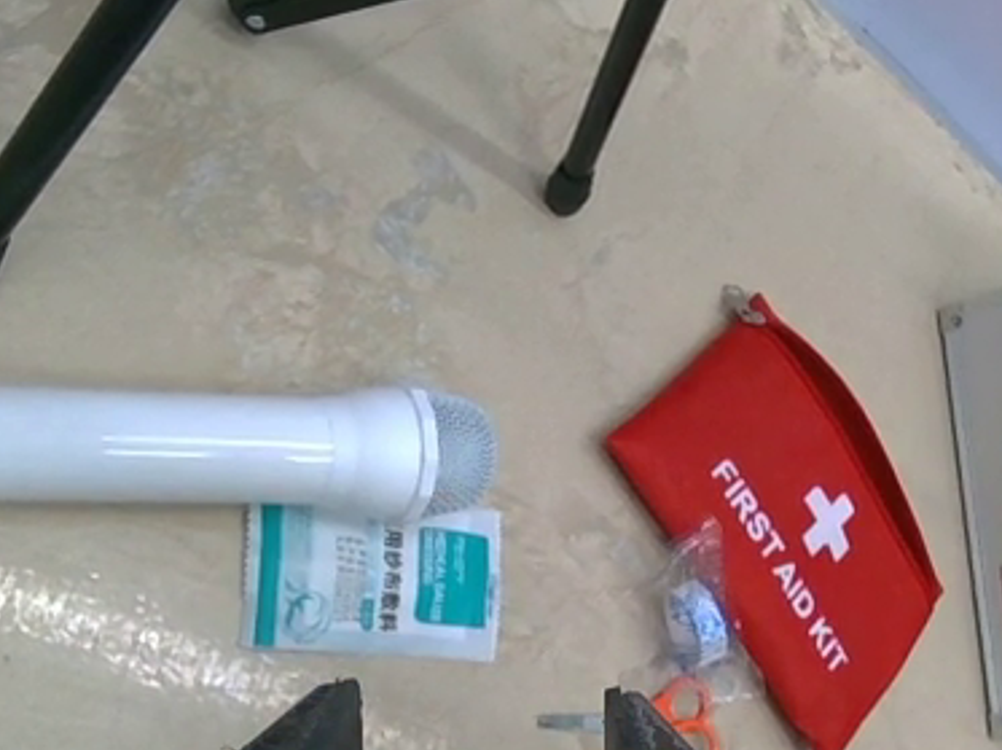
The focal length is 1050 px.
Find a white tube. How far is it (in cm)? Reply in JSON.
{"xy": [355, 452], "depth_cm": 33.3}
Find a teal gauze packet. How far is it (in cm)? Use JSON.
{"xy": [334, 581], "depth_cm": 36.3}
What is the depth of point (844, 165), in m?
0.579
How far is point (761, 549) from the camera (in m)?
0.459
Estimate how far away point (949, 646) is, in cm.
57.6
